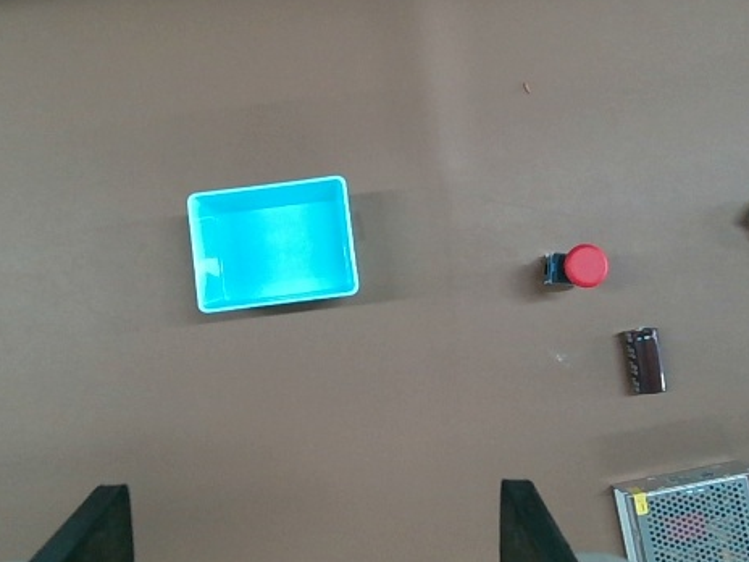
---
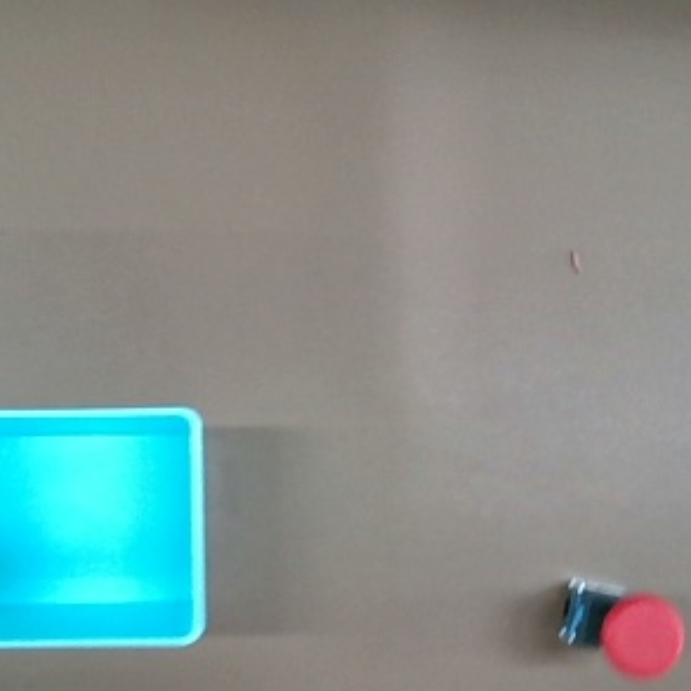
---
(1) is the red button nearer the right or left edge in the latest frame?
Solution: Right.
